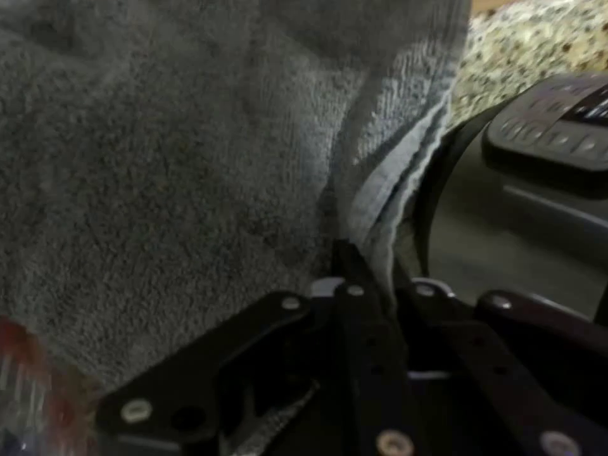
**Compared with point x=376, y=256, is point x=528, y=415 closer to the camera?**
Yes

**Compared with point x=149, y=417, is point x=511, y=289 closer to the camera?**
No

**Compared with point x=116, y=425, is point x=204, y=340 closer to the camera?**
No

**What is the distance between point x=205, y=396 and point x=149, y=417, measured point to point (cm)?**
Approximately 1.1 cm

**From where this photo was taken, how far away is point x=205, y=396 (cm)?**
Approximately 8.8 cm

**How far apart are point x=511, y=289 and point x=376, y=256 in real space, point to point (cm)?**
Approximately 21.3 cm

